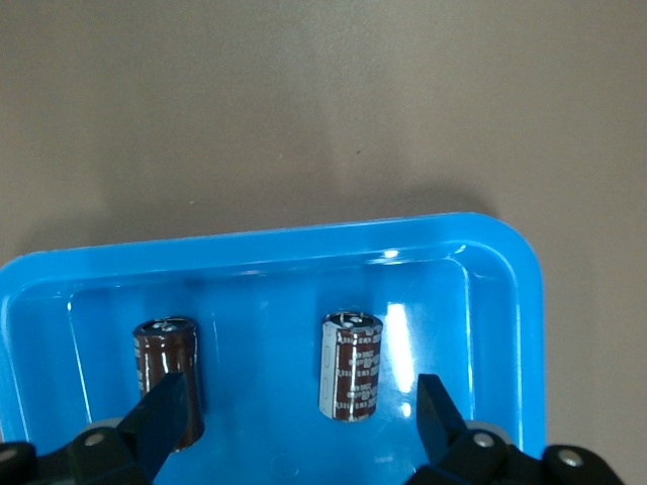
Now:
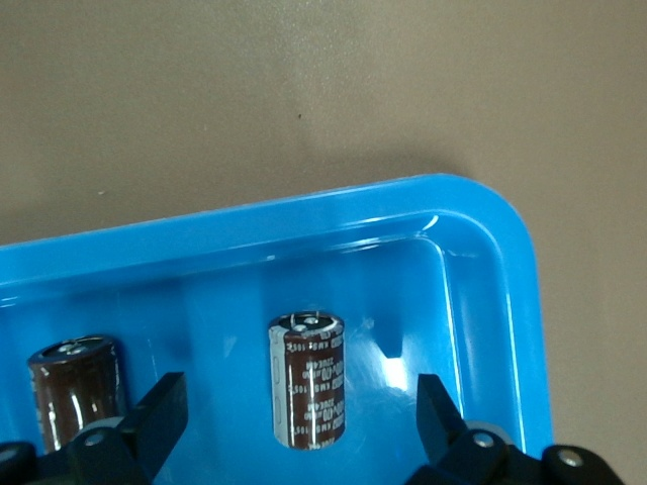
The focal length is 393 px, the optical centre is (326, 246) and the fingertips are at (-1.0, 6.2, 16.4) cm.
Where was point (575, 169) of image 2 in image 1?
[584, 211]
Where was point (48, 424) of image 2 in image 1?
[145, 384]
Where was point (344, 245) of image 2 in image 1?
[385, 260]
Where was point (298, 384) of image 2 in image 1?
[344, 369]
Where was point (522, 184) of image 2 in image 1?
[537, 220]
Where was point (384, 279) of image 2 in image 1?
[417, 290]
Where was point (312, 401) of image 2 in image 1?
[353, 383]
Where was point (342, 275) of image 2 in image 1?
[383, 283]
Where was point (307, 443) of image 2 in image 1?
[348, 416]
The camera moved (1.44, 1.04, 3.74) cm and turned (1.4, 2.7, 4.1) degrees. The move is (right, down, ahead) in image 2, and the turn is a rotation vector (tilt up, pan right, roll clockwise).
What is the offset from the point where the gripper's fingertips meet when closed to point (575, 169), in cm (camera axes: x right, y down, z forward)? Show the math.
In image 1: (584, 211)
Lens distortion: small
Without the rotation = (584, 211) rotated by (-1.4, -2.7, -4.1) degrees = (555, 204)
Disparity in y = 204 − 169 = 35 px
Pixels from centre = 204 − 246 = -42 px
Depth = (focal length × move down − pixels from centre × move ahead) ÷ disparity = (393 × 1.04 − (-42) × 3.74) ÷ 35 = (408.72 − (-157.08)) ÷ 35 = 565.8 ÷ 35 = 16.2 cm
Right of the camera = (x − centre x) × depth ÷ focal length = (575 − 326) × 16.2 ÷ 393 = 10.3 cm
Down from the camera = (y − centre y) × depth ÷ focal length = (169 − 246) × 16.2 ÷ 393 = -3.2 cm
From the fingertips = (right, down, depth) − fingertips = (10.3, -3.2, 16.2) − (-1.0, 6.2, 16.4) = (11.3, -9.4, -0.2) cm
Between the fingers? no
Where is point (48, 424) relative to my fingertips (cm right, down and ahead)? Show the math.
In image 1: (145, 384)
Lens distortion: small
Without the rotation = (145, 384) rotated by (-1.4, -2.7, -4.1) degrees = (131, 412)
Disparity in x = 131 − 48 = 83 px
Pixels from centre = 131 − 326 = -195 px
Depth = (focal length × move right − pixels from centre × move ahead) ÷ disparity = (393 × 1.44 − (-195) × 3.74) ÷ 83 = (565.92 − (-729.3)) ÷ 83 = 1295.22 ÷ 83 = 15.6 cm
Right of the camera ≈ -11.2 cm
Down from the camera ≈ 7.2 cm
From the fingertips = (right, down, depth) − fingertips = (-11.2, 7.2, 15.6) − (-1.0, 6.2, 16.4) = (-10.2, 1.0, -0.8) cm
Between the fingers? no
